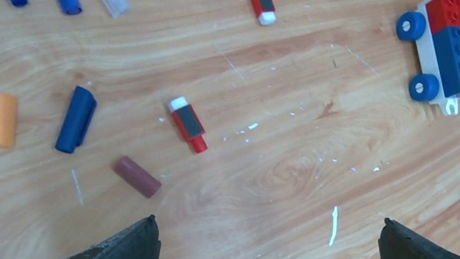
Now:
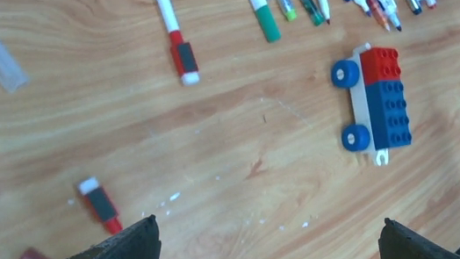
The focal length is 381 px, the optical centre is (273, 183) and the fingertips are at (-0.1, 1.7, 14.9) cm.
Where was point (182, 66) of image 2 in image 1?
[261, 5]
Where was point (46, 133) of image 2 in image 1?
[142, 56]
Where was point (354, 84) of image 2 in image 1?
[420, 35]
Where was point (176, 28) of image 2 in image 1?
out of view
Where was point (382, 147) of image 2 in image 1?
[452, 94]
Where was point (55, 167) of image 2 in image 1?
[149, 87]
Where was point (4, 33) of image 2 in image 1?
out of view
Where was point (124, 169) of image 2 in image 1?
[208, 95]
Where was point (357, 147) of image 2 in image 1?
[426, 95]
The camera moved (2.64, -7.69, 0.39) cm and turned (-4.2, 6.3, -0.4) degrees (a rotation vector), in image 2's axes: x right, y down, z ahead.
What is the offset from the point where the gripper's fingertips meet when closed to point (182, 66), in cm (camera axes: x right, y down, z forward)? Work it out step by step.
Match in image 1: (261, 5)
Lens distortion: small
Without the rotation = (261, 5) rotated by (4.2, -6.3, 0.4) degrees = (219, -32)
Disparity in y = -32 - 66 = -98 px
Pixels from centre = -32 - 183 = -215 px
Depth = (focal length · move down - pixels from centre · move ahead) / disparity = (381 · (-7.69) - (-215) · 0.39) / (-98) = (-2929.89 - (-83.85)) / (-98) = -2846.04 / (-98) = 29.0 cm
Right of the camera = (x - centre x) · depth / focal length = (182 - 273) · 29.0 / 381 = -6.9 cm
Down from the camera = (y - centre y) · depth / focal length = (66 - 183) · 29.0 / 381 = -8.9 cm
From the fingertips = (right, down, depth) - fingertips = (-6.9, -8.9, 29.0) - (-0.1, 1.7, 14.9) = (-6.8, -10.6, 14.1) cm
If I closed now, would that point be between the fingertips? no
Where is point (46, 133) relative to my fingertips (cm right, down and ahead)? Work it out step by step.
Match in image 1: (142, 56)
Lens distortion: small
Without the rotation = (142, 56) rotated by (4.2, -6.3, 0.4) degrees = (90, 16)
Disparity in y = 16 - 133 = -117 px
Pixels from centre = 16 - 183 = -167 px
Depth = (focal length · move down - pixels from centre · move ahead) / disparity = (381 · (-7.69) - (-167) · 0.39) / (-117) = (-2929.89 - (-65.13)) / (-117) = -2864.76 / (-117) = 24.5 cm
Right of the camera ≈ -14.9 cm
Down from the camera ≈ -3.2 cm
From the fingertips = (right, down, depth) - fingertips = (-14.9, -3.2, 24.5) - (-0.1, 1.7, 14.9) = (-14.8, -4.9, 9.6) cm
If I closed now, would that point be between the fingertips? no
